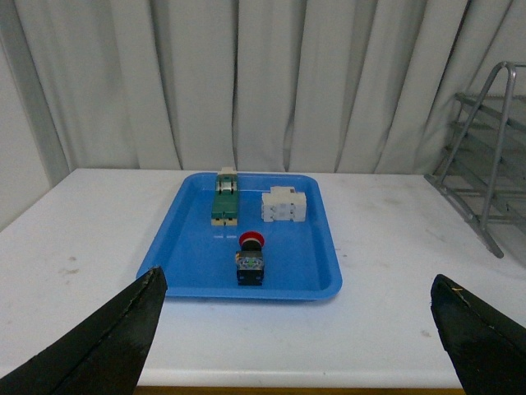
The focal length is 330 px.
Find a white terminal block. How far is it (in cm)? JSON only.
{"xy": [282, 205], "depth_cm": 56.8}
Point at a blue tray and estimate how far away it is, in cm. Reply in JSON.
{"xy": [194, 251], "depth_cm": 51.5}
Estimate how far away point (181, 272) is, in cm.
47.2
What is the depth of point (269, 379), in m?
0.34
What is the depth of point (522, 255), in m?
0.52
